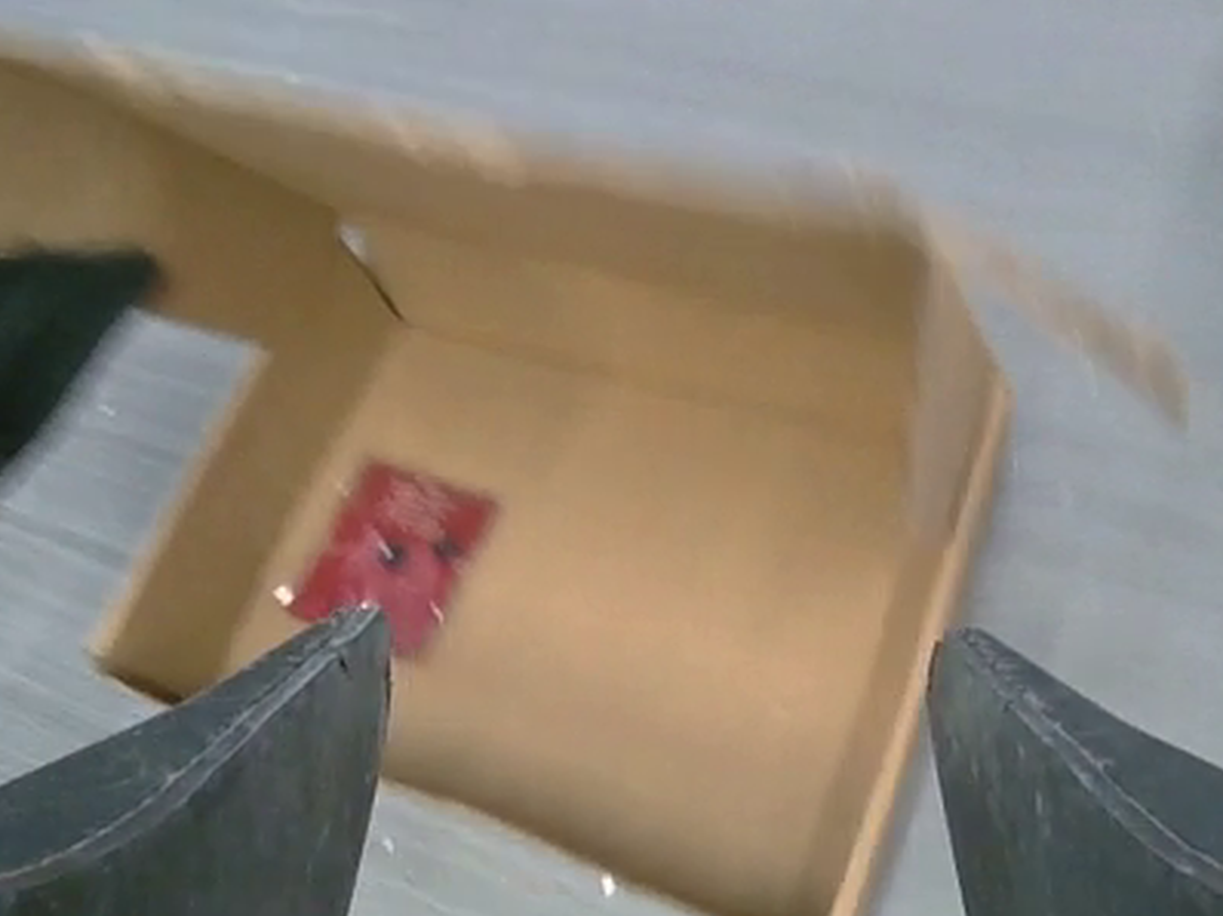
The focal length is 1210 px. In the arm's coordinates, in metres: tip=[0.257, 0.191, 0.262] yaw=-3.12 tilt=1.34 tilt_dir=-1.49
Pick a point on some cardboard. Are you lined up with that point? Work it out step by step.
Cardboard: pixel (717, 394)
Where the gripper would land if lowered vertically: (839, 900)
Offset right in the picture ≈ -0.039 m
Offset up in the picture ≈ 0.186 m
Picture right, in the arm's axes = (cos(yaw), sin(yaw)) = (cos(-3.12), sin(-3.12)) = (-1.000, -0.022)
Picture up, in the arm's axes = (-sin(yaw), cos(yaw)) = (0.022, -1.000)
Move = offset right × picture right + offset up × picture up = -0.039 × (-1.000, -0.022) + 0.186 × (0.022, -1.000) = (0.043, -0.185) m
Goal = tip + move = (0.257, 0.191) + (0.043, -0.185) = (0.300, 0.006) m
Length of the move = √(0.043² + (-0.185)²) = 0.190 m
Lined up (within 0.02 m)? 0.190 ≥ 0.02, so no
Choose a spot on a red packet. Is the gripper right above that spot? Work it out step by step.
Red packet: pixel (410, 530)
Where the gripper would land if lowered vertically: (839, 900)
Offset right in the picture ≈ -0.160 m
Offset up in the picture ≈ 0.143 m
Picture right, in the arm's axes = (cos(yaw), sin(yaw)) = (cos(-3.12), sin(-3.12)) = (-1.000, -0.022)
Picture up, in the arm's axes = (-sin(yaw), cos(yaw)) = (0.022, -1.000)
Move = offset right × picture right + offset up × picture up = -0.160 × (-1.000, -0.022) + 0.143 × (0.022, -1.000) = (0.163, -0.139) m
Goal = tip + move = (0.257, 0.191) + (0.163, -0.139) = (0.420, 0.052) m
Length of the move = √(0.163² + (-0.139)²) = 0.214 m
Lined up (within 0.02 m)? 0.214 ≥ 0.02, so no
